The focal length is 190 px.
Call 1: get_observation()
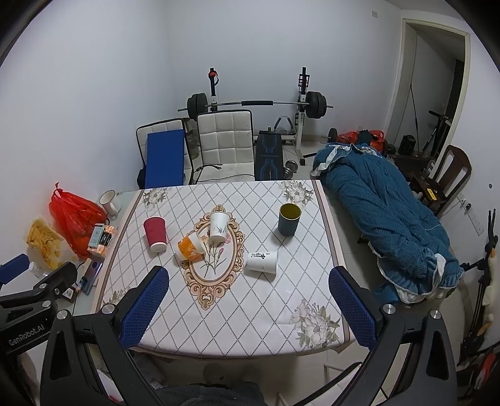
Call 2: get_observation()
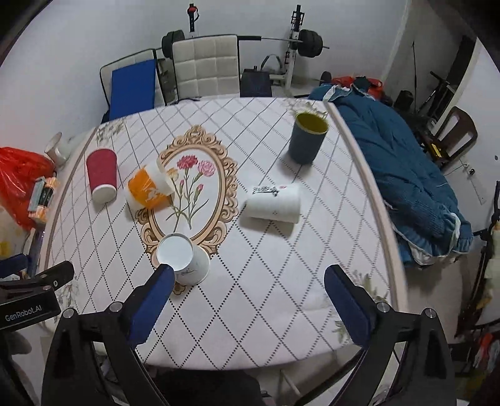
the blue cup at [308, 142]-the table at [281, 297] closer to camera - the table
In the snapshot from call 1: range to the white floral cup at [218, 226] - 0.631 m
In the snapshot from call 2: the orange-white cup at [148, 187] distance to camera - 0.280 m
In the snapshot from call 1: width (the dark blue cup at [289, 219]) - 0.065 m
